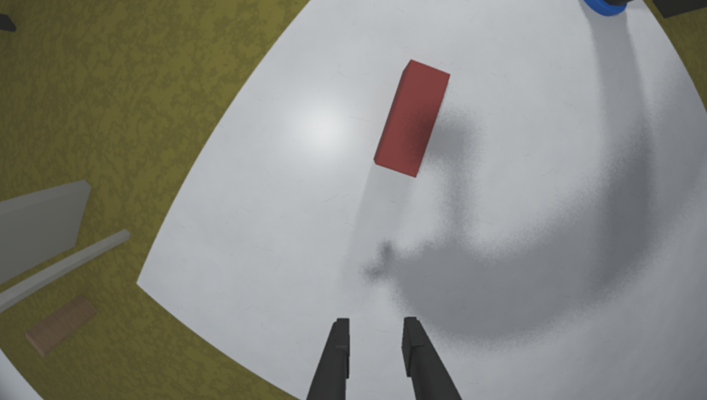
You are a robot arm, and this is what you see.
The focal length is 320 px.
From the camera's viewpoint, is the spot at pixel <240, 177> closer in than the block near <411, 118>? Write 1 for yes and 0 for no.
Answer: 0
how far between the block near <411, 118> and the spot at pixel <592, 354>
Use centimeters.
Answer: Approx. 48.2 cm.
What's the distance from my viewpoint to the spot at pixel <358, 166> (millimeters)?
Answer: Approx. 315 mm.
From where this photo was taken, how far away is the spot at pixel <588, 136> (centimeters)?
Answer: Approx. 29.9 cm.
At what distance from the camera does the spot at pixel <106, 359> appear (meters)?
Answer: Approx. 1.558 m.
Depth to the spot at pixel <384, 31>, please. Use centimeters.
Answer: Approx. 28.5 cm.
